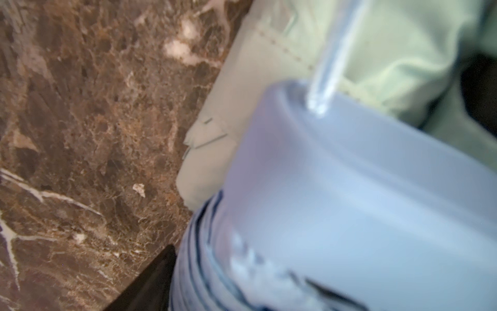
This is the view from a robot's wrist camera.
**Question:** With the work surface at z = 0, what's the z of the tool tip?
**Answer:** The drop is 2.6 cm.

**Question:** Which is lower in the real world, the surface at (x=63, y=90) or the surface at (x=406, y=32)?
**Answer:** The surface at (x=63, y=90) is lower.

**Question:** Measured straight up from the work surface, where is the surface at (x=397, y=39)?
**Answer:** It's 2.4 cm up.

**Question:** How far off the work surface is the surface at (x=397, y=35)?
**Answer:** Its height is 2.4 cm.

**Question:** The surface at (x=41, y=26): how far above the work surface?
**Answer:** Its height is 0.0 cm.

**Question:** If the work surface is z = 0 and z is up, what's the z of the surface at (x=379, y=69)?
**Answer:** It's 2.5 cm up.

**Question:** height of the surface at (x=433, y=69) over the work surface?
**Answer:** It's 2.3 cm up.

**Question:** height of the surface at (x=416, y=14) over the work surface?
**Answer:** It's 2.3 cm up.

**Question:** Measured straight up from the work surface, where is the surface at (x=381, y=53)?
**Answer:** It's 2.5 cm up.

